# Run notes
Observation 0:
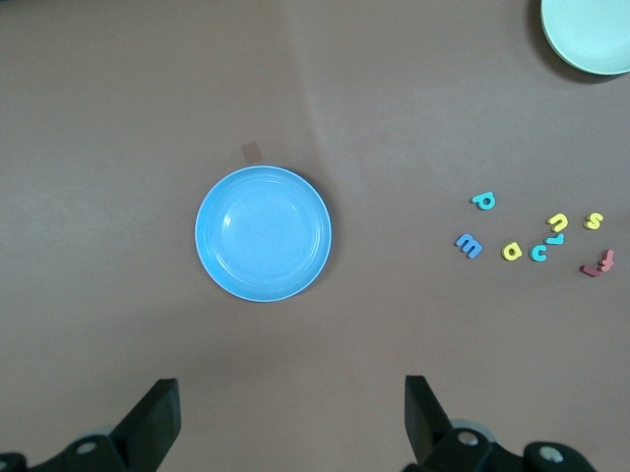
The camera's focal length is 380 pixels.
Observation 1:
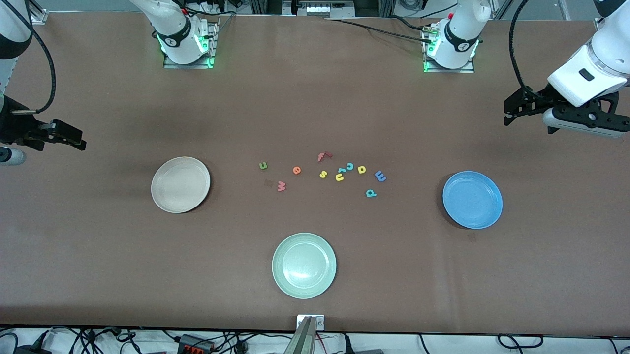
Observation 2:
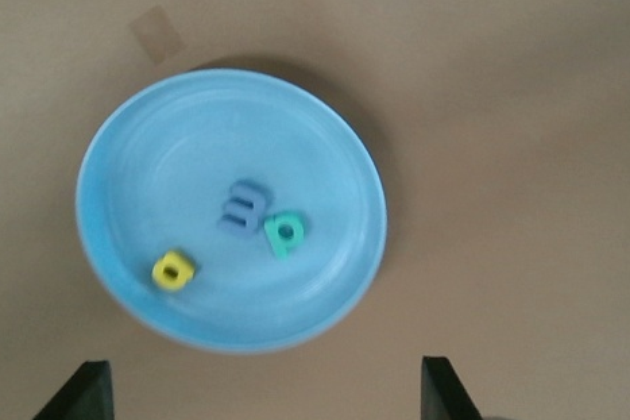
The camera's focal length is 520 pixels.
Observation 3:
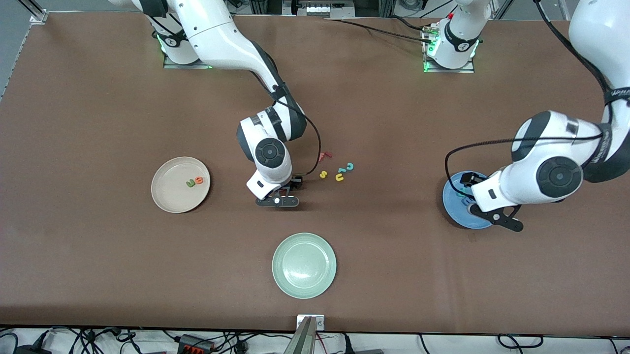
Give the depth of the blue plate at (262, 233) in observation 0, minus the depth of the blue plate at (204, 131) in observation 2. 239 mm
